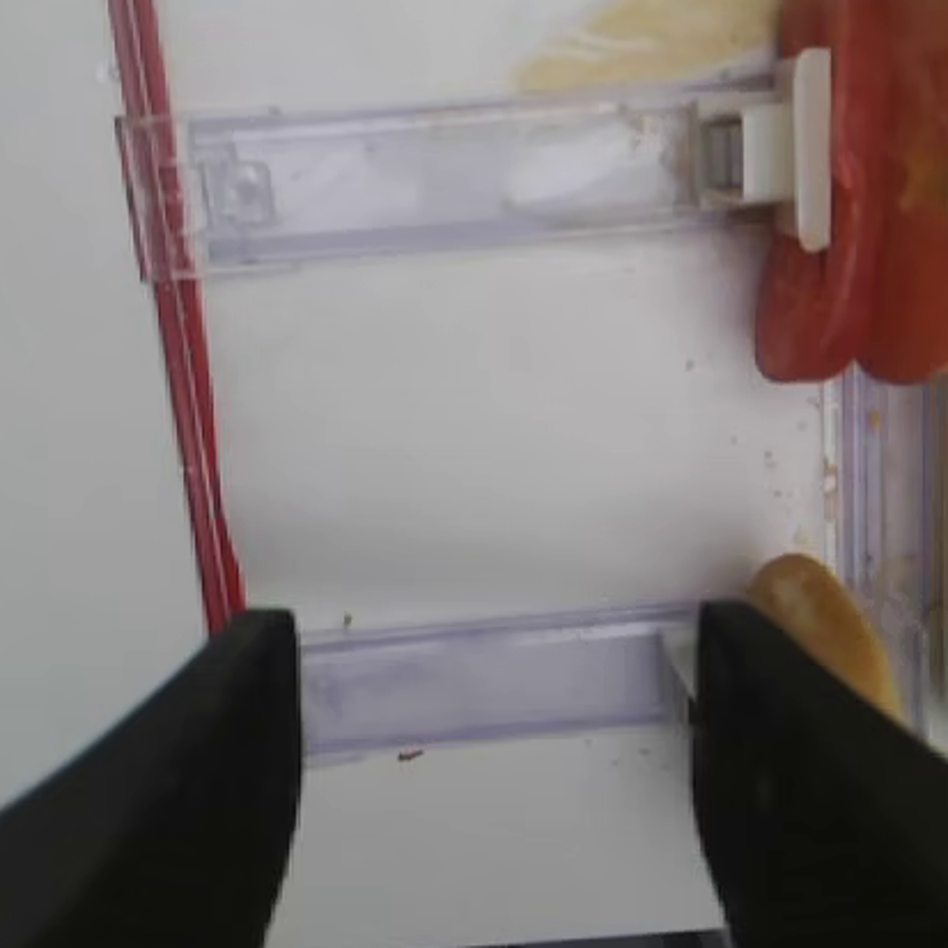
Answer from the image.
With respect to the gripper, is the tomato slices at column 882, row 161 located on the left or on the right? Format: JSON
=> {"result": "right"}
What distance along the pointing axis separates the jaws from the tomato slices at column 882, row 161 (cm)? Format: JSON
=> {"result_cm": 13}
